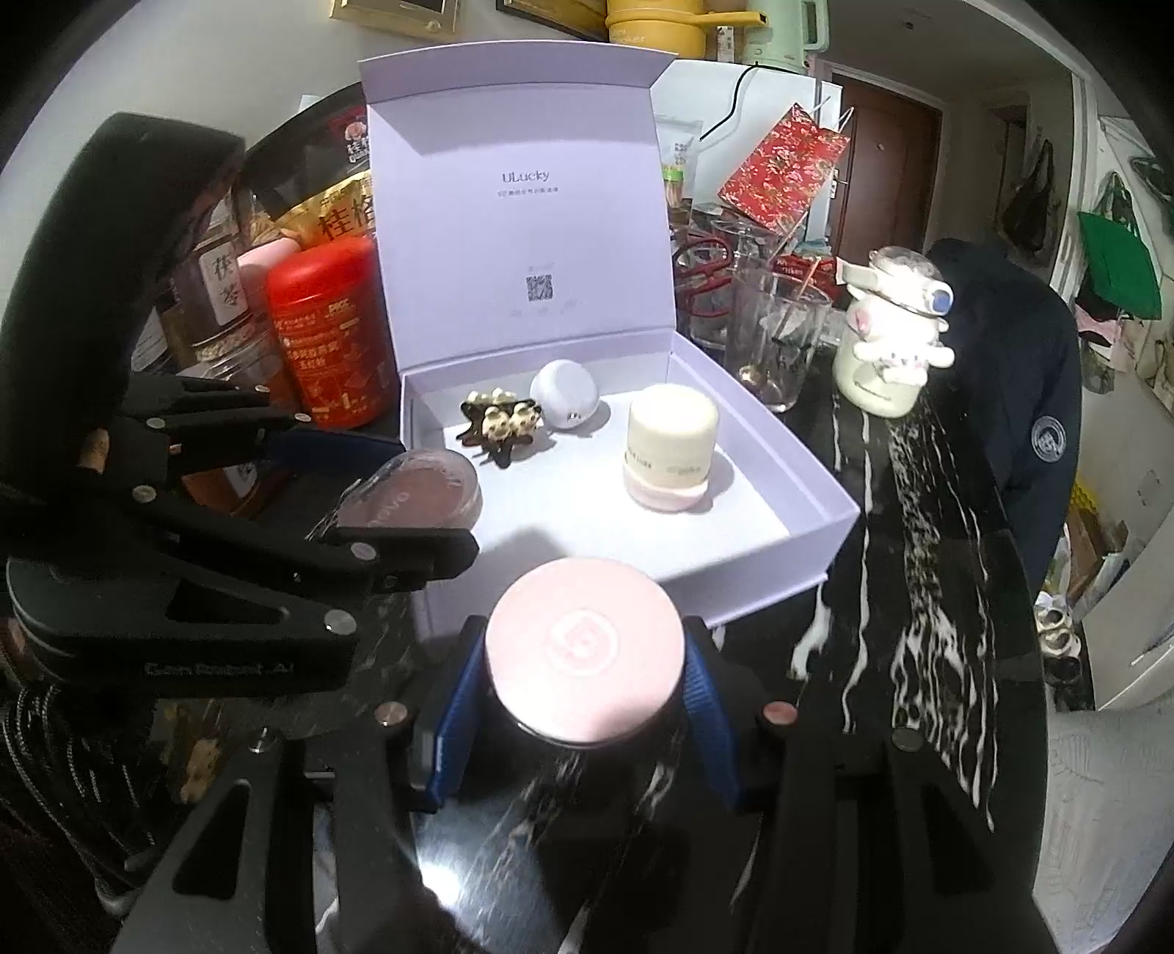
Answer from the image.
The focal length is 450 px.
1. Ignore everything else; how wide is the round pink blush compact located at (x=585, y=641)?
My estimate is 2in.
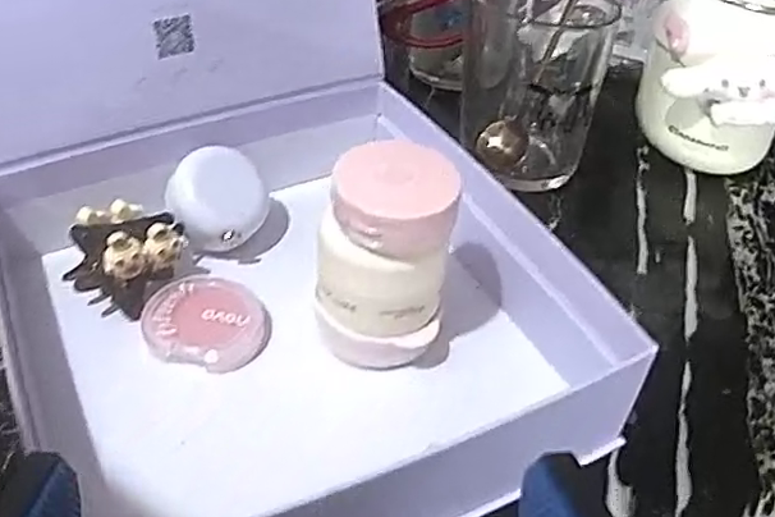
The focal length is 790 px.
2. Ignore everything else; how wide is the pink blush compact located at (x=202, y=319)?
My estimate is 2in.
